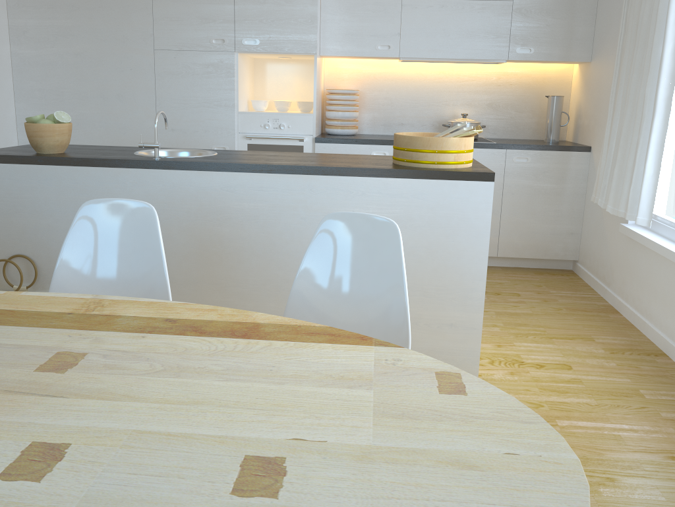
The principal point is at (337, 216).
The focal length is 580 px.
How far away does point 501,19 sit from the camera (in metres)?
4.26

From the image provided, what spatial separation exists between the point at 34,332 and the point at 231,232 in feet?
4.55

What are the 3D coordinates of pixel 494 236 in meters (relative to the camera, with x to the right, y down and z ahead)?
(1.18, 0.15, 4.38)

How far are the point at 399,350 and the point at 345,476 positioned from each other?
440mm

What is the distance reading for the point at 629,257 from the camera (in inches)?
138

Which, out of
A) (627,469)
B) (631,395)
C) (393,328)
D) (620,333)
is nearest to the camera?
(393,328)

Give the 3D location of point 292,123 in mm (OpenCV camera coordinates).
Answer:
(-336, -690, 4339)

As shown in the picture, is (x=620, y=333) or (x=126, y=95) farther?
(x=126, y=95)

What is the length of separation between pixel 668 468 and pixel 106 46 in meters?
4.23

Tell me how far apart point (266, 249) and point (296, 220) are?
0.20m

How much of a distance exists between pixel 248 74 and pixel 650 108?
286 cm

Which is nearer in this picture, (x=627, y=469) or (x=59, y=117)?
(x=627, y=469)

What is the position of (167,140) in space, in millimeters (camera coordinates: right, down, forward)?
(-1284, -577, 4414)

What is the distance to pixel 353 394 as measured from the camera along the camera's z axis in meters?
1.05

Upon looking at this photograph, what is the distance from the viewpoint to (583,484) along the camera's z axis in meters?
0.82

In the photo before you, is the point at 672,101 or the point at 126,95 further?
the point at 126,95

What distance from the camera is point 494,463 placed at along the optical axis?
2.83ft

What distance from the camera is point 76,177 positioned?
2.64 metres

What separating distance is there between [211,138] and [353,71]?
4.25 feet

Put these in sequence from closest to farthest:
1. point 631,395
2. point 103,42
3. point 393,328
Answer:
point 393,328 → point 631,395 → point 103,42

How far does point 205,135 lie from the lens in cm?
438

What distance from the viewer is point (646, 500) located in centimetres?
189

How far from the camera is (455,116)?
480cm
